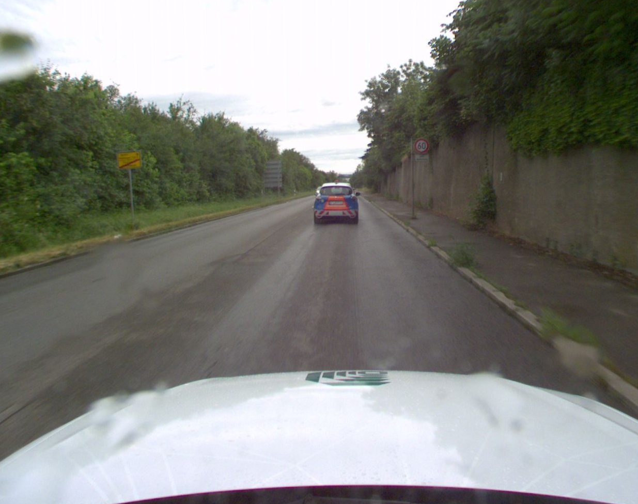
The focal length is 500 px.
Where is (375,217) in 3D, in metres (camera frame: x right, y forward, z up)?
(2.46, 21.41, 1.51)

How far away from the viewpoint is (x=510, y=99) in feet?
37.0

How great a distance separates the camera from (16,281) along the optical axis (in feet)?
32.1

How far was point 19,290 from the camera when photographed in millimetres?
8500

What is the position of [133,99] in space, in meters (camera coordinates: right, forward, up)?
(-12.70, 33.69, 10.36)

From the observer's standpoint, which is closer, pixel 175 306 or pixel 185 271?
pixel 175 306

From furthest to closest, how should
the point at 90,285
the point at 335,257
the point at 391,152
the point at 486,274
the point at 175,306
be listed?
the point at 391,152
the point at 335,257
the point at 90,285
the point at 486,274
the point at 175,306

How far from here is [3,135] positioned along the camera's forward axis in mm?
15857

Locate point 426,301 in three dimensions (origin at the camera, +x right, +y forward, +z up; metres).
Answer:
(1.38, 6.51, -0.60)

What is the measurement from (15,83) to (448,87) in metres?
16.1

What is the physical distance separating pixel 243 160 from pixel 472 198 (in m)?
37.4

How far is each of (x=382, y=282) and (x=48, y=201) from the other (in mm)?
13182

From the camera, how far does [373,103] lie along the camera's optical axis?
46361 mm

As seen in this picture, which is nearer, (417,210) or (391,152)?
(417,210)

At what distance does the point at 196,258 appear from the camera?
11.0 meters

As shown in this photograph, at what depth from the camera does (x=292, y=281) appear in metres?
7.96

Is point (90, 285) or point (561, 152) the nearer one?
point (90, 285)

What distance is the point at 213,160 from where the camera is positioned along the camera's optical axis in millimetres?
38939

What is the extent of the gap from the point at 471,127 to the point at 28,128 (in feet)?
49.1

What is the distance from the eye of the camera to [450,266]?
29.3 ft

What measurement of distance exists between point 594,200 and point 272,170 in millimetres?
55487

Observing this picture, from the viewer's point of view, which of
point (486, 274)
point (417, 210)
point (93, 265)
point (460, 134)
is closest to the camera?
point (486, 274)

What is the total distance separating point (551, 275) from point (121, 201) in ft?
73.1
